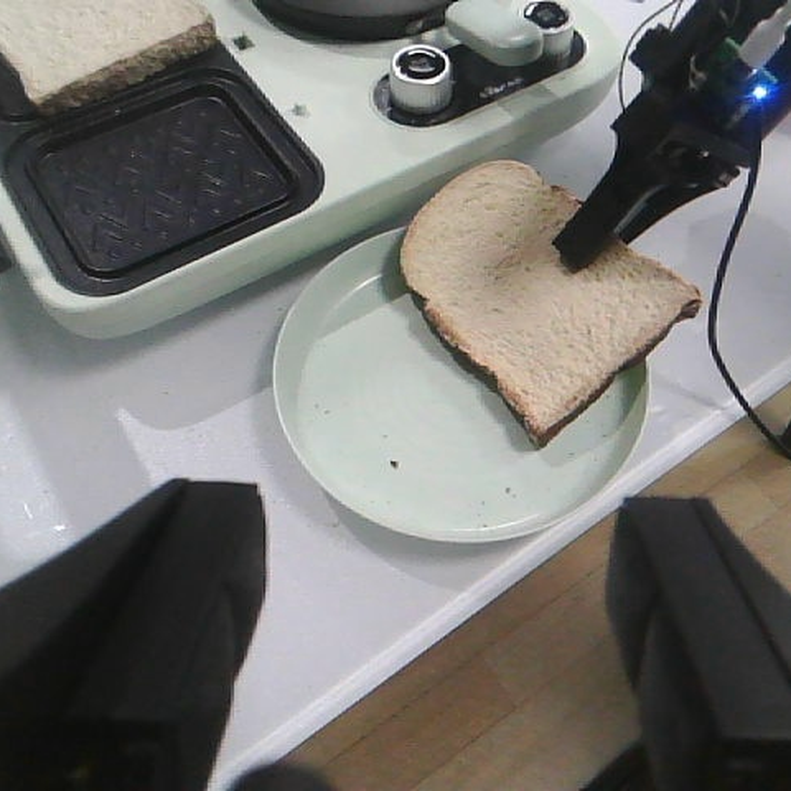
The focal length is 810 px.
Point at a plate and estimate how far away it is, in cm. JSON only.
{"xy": [402, 435], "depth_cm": 39.3}
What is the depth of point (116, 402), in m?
0.401
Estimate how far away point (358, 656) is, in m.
0.342
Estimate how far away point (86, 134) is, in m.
0.424
